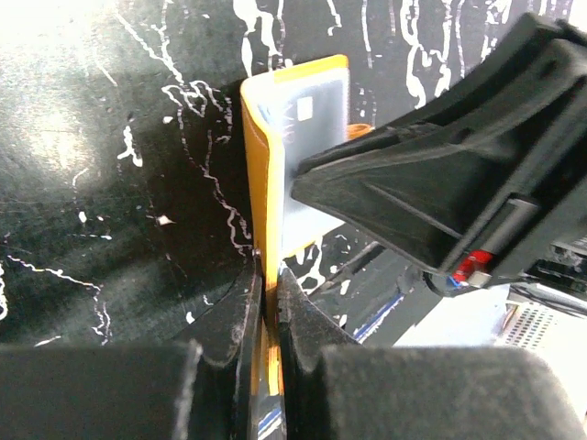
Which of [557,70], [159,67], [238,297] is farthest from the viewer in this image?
[159,67]

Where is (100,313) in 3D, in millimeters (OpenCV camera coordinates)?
(-80, 39, 160)

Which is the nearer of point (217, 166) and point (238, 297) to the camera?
point (238, 297)

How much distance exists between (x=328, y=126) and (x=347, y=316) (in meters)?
0.168

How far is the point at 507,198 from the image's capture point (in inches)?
6.06

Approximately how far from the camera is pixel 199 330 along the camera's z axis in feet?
0.270

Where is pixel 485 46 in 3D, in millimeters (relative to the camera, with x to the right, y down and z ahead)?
(171, -155, 360)

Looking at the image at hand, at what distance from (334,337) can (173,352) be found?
0.171ft

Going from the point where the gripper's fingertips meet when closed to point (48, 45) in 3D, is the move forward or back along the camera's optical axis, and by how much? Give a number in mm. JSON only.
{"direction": "back", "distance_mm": 27}

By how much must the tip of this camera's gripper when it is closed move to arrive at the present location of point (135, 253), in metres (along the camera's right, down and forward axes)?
(-0.057, -0.005, 0.016)

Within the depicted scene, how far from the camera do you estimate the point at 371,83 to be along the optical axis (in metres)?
0.253

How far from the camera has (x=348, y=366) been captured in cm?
3.3

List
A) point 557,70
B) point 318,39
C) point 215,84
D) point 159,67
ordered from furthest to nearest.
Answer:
point 318,39
point 215,84
point 159,67
point 557,70

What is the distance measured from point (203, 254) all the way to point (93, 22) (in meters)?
0.107

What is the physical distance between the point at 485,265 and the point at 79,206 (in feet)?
0.551

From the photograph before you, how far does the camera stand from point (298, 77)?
0.192 m

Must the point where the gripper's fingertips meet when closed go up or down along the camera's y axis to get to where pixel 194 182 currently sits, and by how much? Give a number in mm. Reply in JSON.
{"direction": "up", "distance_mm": 36}

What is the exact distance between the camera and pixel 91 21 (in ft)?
0.424

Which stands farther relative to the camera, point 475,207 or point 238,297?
point 475,207

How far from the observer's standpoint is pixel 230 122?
0.182 m

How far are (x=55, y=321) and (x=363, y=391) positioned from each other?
0.154 m

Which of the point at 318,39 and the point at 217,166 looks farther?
the point at 318,39

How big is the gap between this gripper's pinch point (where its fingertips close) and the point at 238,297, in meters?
0.045

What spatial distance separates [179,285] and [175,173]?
0.054 metres

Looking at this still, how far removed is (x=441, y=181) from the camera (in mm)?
169

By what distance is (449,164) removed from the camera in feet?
0.537

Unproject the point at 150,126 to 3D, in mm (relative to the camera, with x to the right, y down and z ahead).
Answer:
(-57, -37, 154)
